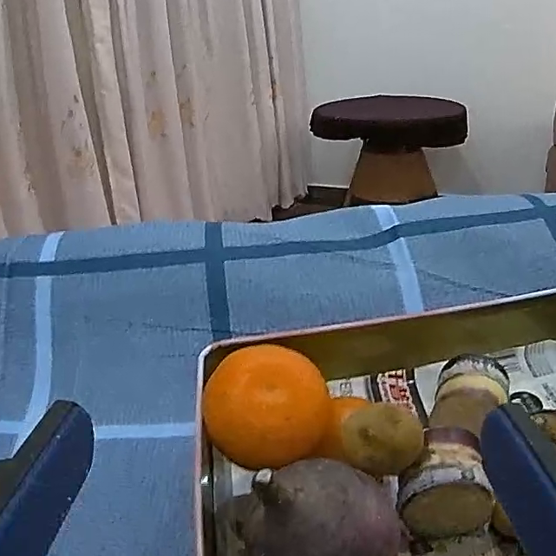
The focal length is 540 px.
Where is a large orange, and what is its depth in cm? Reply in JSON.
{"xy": [266, 405], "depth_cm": 17.5}
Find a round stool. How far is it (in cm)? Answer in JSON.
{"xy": [396, 127], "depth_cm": 186.9}
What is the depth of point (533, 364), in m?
0.256
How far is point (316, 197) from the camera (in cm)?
258.1
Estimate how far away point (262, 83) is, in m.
2.162
